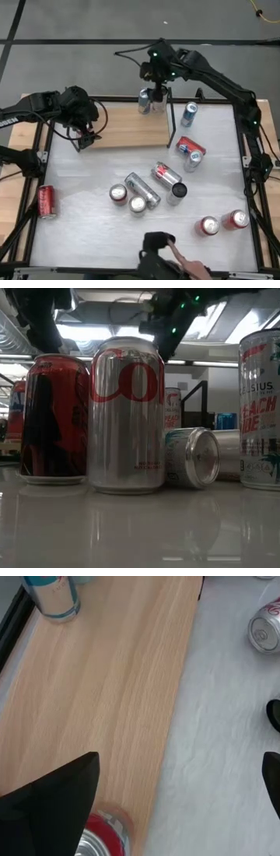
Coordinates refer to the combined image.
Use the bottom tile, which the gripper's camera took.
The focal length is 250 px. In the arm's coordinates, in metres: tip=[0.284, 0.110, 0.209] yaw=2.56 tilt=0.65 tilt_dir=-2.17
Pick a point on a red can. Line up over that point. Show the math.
Red can: pixel (99, 836)
Going straight down, the gripper lands at: (161, 784)
Error right in the picture ~ -0.042 m
Error up in the picture ~ -0.037 m
Picture right, in the arm's axes = (cos(yaw), sin(yaw)) = (cos(2.56), sin(2.56)) = (-0.836, 0.549)
Picture up, in the arm's axes = (-sin(yaw), cos(yaw)) = (-0.549, -0.836)
Move = error right * picture right + error up * picture up = -0.042 * (-0.836, 0.549) + (-0.037) * (-0.549, -0.836) = (0.055, 0.008) m
Target = tip + move = (0.284, 0.110) + (0.055, 0.008) = (0.339, 0.118) m
Length of the move = sqrt(0.055**2 + 0.008**2) = 0.056 m
Lined up already (within 0.02 m)? 0.056 >= 0.02, so no
